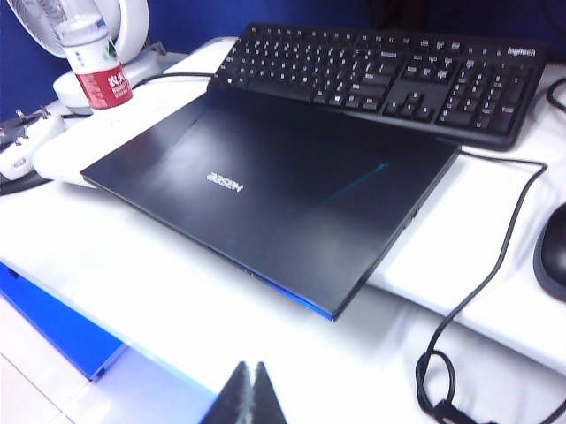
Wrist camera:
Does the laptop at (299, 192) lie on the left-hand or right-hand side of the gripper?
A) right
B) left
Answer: A
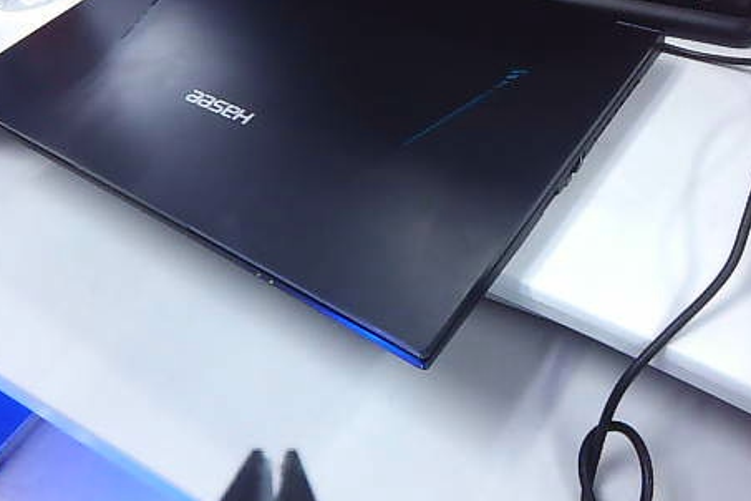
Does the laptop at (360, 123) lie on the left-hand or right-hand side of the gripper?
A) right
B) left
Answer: A
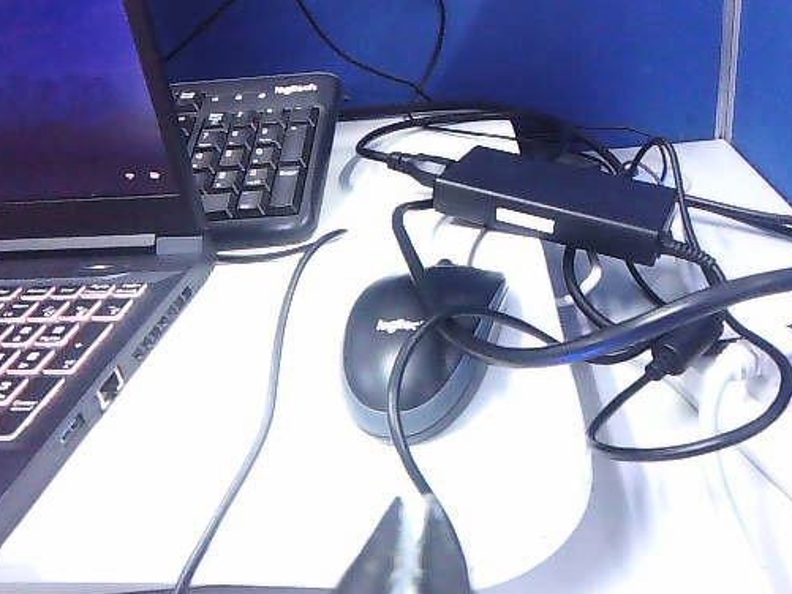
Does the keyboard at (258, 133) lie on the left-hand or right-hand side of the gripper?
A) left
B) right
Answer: A
